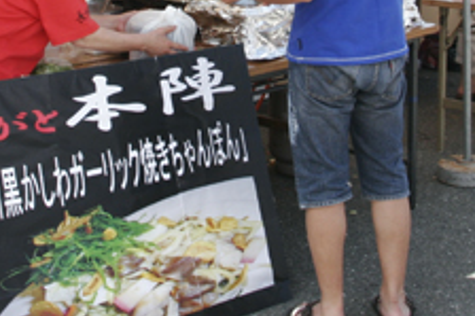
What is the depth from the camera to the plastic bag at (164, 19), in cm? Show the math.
Edge pixels: (126, 30), (194, 19)
Actual span across the view ≈ 25.0 cm
Apparent span = √((194 - 126)² + (30 - 19)²) = 69 px
Focal length ≈ 990 px
Distance from the camera = focal length · actual span / apparent span = 990 · 25.0 / 69 = 358.7 cm
